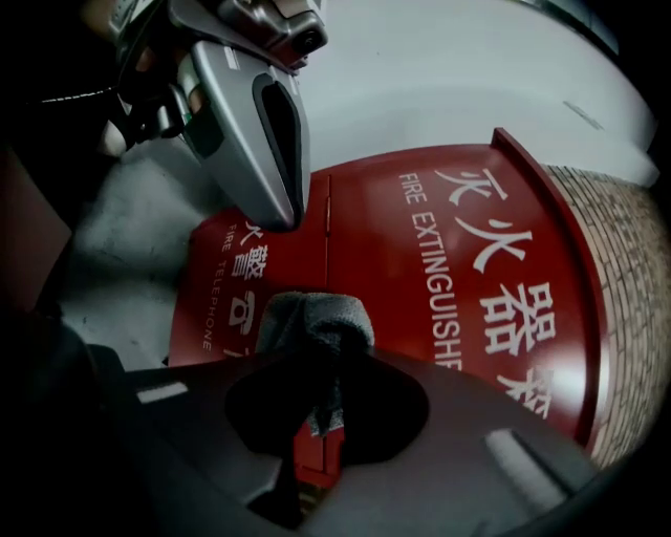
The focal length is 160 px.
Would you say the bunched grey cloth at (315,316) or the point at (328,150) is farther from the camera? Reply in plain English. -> Out of the bunched grey cloth at (315,316) and the point at (328,150), the one further from the camera is the point at (328,150).
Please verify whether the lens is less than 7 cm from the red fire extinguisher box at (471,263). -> no
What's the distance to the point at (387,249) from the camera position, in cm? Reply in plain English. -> The z-distance from the camera to the point at (387,249) is 12.0 cm.
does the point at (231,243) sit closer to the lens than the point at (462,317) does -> no
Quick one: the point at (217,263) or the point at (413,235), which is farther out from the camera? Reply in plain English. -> Given the point at (413,235) and the point at (217,263), the farther one from the lens is the point at (217,263).
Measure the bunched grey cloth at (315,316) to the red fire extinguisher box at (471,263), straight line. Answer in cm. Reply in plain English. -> The red fire extinguisher box at (471,263) lies at a distance from the bunched grey cloth at (315,316) of about 11.4 cm.
